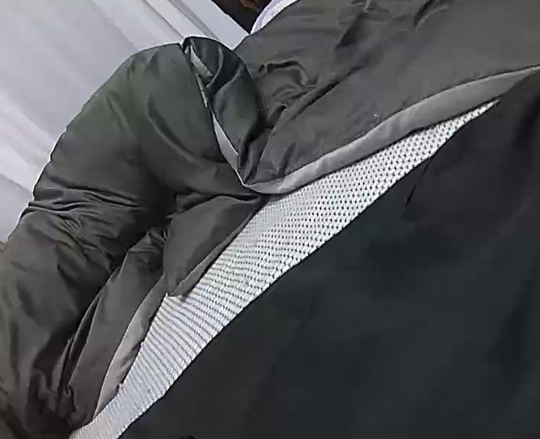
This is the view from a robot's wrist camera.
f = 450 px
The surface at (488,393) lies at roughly 6.0 in from the camera.
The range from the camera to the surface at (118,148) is 29.4 in.
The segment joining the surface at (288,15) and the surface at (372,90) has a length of 17.7 in.
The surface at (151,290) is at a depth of 29.0 in.
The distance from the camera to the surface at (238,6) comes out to 107.7 in.
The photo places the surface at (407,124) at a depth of 17.1 in.
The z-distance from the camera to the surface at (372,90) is 20.3 in.
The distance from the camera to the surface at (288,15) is 34.0 in.
